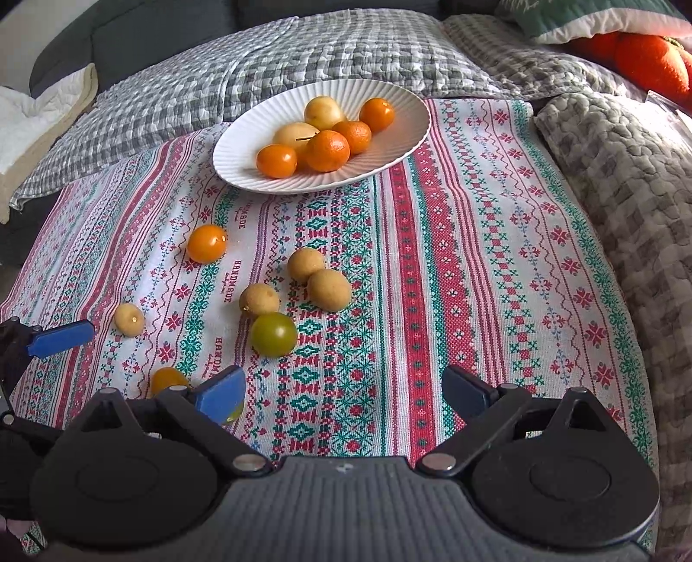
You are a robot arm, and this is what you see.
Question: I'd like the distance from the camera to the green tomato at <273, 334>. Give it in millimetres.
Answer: Approx. 186 mm

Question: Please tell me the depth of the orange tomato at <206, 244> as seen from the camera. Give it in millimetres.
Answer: Approx. 241 mm

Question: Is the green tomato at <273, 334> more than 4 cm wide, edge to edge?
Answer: No

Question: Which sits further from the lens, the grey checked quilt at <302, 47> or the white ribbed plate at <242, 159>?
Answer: The grey checked quilt

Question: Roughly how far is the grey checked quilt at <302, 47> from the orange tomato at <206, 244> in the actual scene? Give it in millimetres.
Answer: Approx. 363 mm

